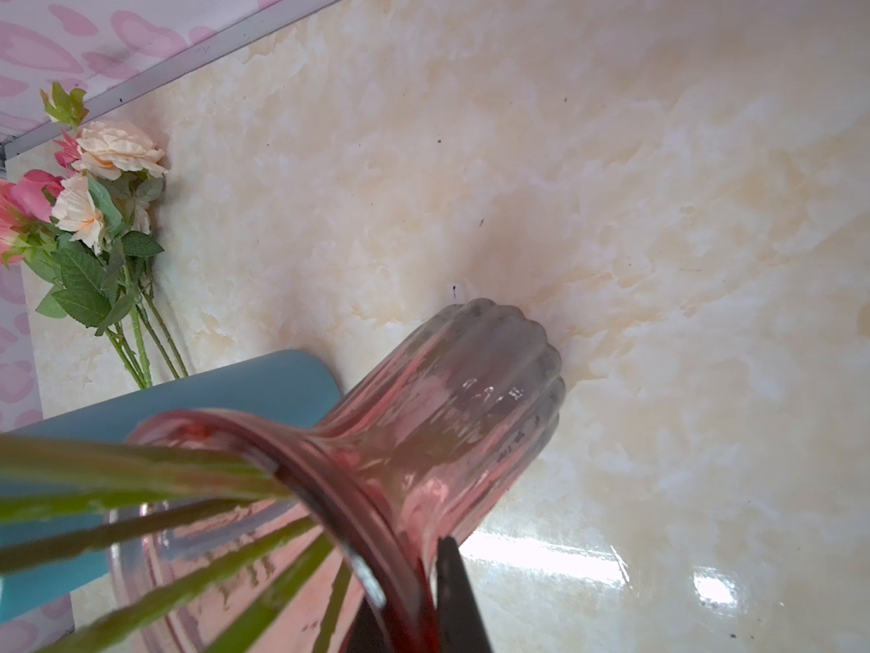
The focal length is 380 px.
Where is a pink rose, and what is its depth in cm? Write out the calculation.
Pixel: (27, 198)
Opposite edges: (25, 213), (43, 171)
Size in pixels = √((43 - 25)² + (213 - 171)²) = 46 px
Actual size ≈ 4.3 cm
Distance from the camera = focal length × actual size / size in pixels = 380 × 4.3 / 46 = 35.5 cm
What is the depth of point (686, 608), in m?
0.240
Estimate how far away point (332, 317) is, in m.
0.328
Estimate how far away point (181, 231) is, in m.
0.394
